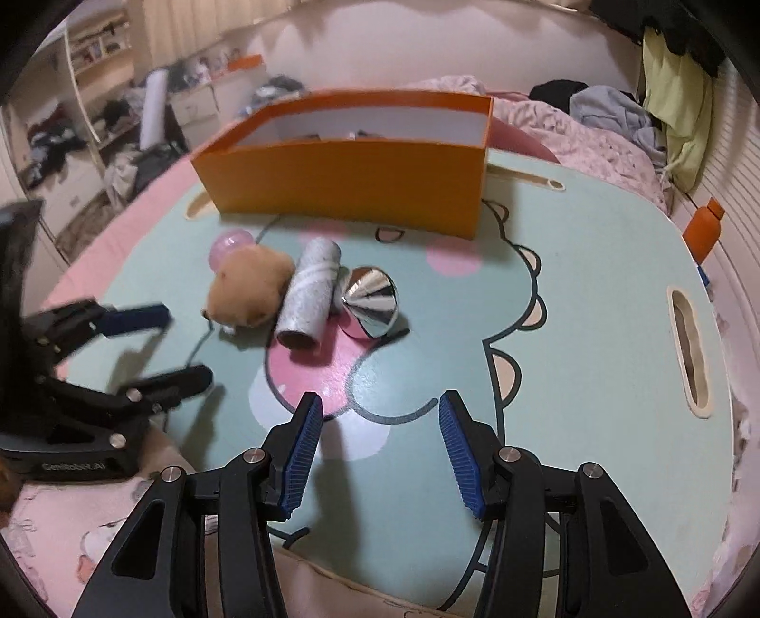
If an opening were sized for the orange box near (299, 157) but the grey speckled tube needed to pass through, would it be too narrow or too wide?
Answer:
too wide
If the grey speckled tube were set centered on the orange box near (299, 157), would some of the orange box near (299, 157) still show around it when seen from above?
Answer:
yes
